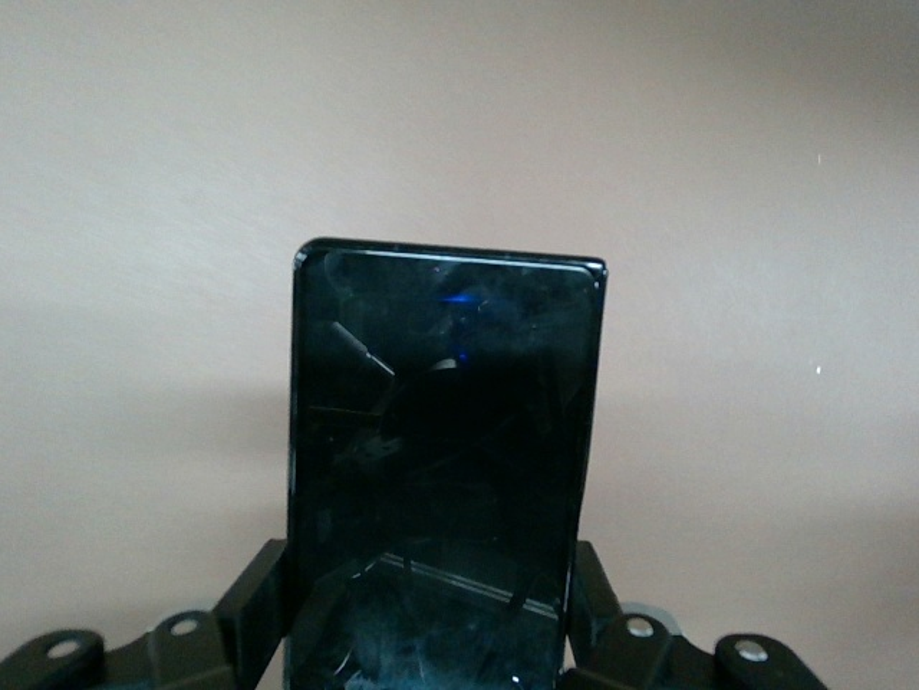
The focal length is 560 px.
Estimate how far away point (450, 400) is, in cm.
13.1
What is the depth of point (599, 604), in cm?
12.0
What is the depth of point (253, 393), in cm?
27.1
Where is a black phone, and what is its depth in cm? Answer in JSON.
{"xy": [445, 362], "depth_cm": 12.9}
